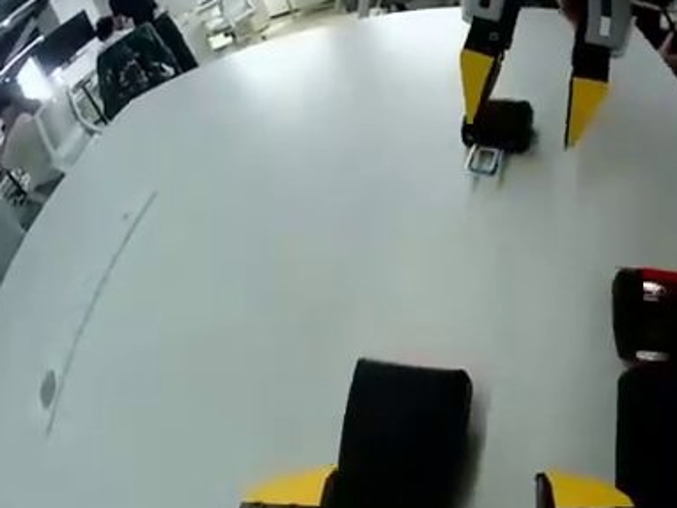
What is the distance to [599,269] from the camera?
170 millimetres

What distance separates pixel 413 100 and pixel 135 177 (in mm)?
363

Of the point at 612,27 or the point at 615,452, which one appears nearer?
the point at 615,452

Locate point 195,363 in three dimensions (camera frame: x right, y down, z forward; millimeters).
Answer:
(-97, 68, 228)

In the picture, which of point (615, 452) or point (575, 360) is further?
point (575, 360)

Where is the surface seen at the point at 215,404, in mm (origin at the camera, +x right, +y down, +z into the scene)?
(-79, 86, 206)

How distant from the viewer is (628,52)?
0.30m

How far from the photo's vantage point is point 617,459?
10.4 cm

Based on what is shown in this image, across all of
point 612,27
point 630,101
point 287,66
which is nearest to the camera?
point 612,27

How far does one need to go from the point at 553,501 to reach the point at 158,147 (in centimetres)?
55.4

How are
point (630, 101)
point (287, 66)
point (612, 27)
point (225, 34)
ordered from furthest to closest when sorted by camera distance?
point (225, 34), point (287, 66), point (630, 101), point (612, 27)

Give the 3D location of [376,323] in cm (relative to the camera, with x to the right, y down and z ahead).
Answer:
(2.0, 3.7, 20.0)

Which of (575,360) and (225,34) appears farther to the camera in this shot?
(225,34)

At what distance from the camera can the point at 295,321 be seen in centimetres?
21.9

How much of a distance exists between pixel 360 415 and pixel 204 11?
13.837ft

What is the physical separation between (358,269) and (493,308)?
0.08 meters

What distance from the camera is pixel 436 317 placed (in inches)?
7.45

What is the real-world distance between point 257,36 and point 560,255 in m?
3.84

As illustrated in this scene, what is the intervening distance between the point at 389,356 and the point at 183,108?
0.53 metres

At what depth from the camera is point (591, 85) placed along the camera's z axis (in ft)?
0.52

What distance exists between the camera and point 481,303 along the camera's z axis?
0.607ft

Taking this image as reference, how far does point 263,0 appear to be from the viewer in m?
3.37

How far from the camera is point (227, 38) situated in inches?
128.51
